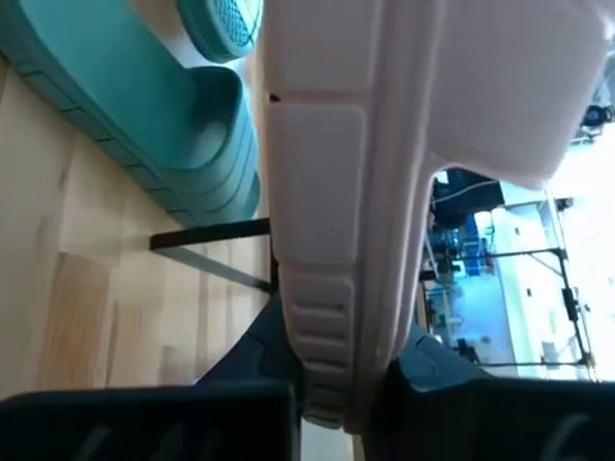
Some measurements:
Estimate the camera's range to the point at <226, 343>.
Around 363 millimetres.
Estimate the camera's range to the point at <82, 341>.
Around 219 millimetres.
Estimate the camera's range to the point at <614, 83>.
Around 3630 millimetres.
